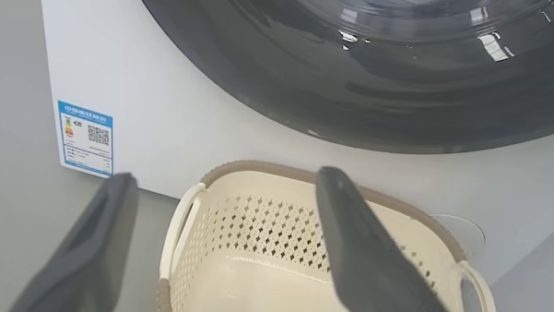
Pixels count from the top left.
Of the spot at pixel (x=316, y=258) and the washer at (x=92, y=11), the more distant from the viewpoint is the spot at pixel (x=316, y=258).
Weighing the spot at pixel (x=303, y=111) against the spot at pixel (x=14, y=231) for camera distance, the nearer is the spot at pixel (x=303, y=111).
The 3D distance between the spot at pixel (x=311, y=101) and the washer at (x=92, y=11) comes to 22.9 centimeters.
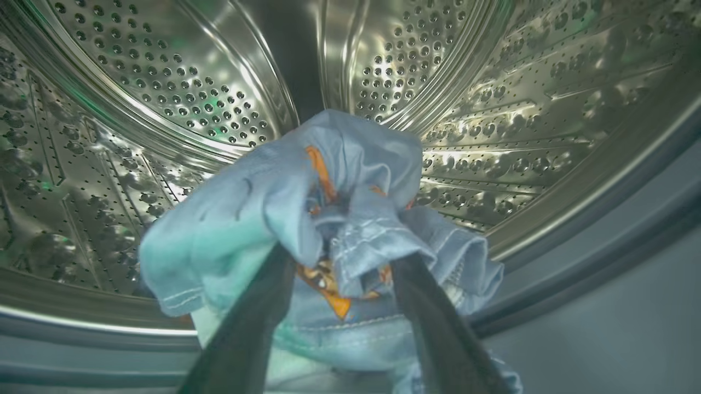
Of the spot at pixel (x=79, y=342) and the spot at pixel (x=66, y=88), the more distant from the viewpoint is the spot at pixel (x=66, y=88).
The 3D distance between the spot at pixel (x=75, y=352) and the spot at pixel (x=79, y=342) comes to 0.4 centimeters.
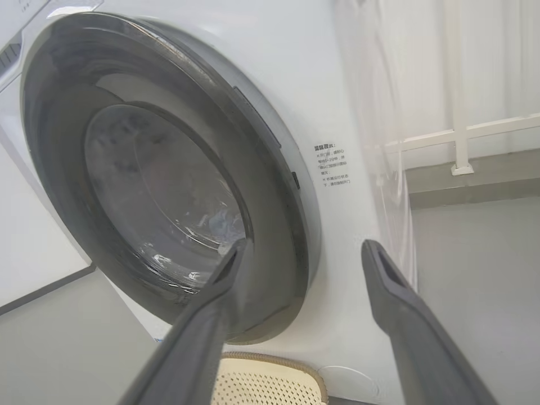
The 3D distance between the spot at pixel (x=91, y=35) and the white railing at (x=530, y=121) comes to 128.7 centimeters.
